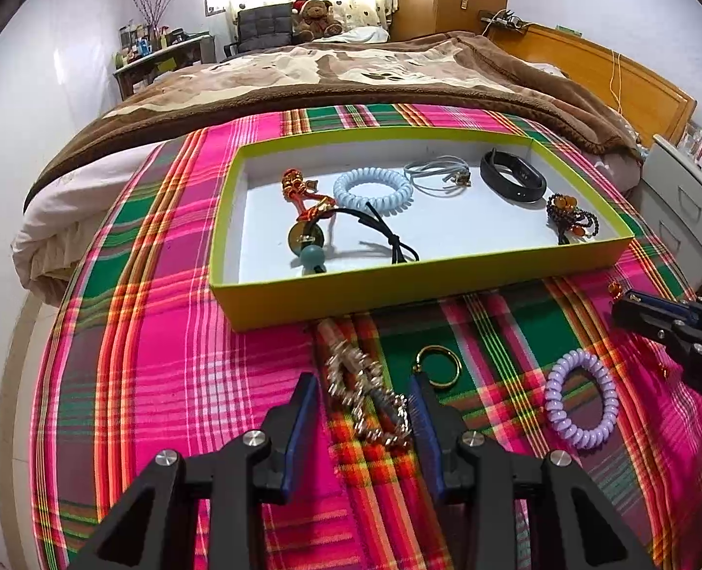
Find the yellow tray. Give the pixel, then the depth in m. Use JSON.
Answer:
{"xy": [416, 279], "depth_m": 0.132}

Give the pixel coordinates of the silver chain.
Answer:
[366, 396]

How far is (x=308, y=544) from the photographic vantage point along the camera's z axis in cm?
8.0

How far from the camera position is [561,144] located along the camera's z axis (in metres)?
0.318

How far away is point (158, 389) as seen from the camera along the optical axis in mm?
118

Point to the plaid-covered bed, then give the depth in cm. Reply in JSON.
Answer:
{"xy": [171, 359], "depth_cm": 12.9}

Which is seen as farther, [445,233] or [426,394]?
[445,233]

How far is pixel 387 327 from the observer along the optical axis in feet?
0.466

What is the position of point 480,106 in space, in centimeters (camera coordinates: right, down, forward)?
(24.3, -34.8, 46.6)

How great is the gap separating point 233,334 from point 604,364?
0.676 ft

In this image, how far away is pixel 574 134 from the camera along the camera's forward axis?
498mm

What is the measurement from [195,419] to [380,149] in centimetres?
22.9

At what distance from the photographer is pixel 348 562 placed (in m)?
0.076

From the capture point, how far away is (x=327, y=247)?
0.173 meters

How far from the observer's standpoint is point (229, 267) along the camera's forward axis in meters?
0.146

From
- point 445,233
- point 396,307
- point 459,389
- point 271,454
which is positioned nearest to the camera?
point 271,454

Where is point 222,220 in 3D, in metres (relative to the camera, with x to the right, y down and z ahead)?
(-0.070, -0.036, 0.151)

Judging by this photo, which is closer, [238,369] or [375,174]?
[238,369]

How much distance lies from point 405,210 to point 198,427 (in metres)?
0.175

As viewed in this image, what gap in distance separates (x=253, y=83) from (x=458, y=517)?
94.2cm
